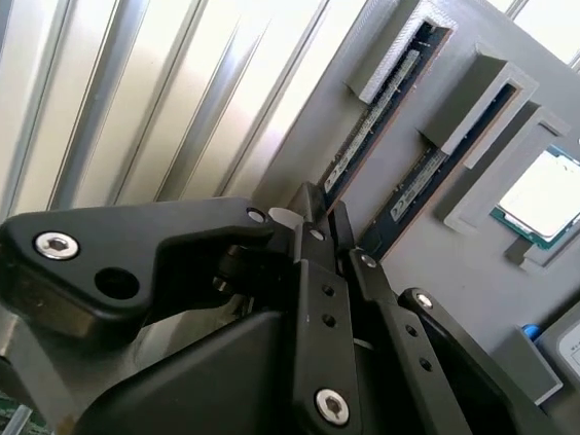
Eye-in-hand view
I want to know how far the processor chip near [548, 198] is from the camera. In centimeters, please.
17
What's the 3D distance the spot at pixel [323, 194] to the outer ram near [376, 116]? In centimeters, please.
3
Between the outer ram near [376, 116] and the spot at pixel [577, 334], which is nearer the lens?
outer ram near [376, 116]
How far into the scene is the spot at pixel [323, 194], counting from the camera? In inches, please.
6
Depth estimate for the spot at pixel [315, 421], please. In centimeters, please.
6
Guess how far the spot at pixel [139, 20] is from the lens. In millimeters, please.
149
